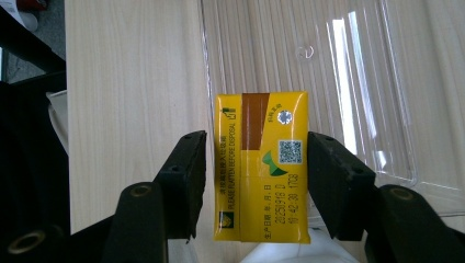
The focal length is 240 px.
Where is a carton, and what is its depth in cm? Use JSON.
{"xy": [262, 164], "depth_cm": 8.5}
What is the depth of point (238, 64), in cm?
22.3
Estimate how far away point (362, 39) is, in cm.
21.2
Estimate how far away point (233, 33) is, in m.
0.227
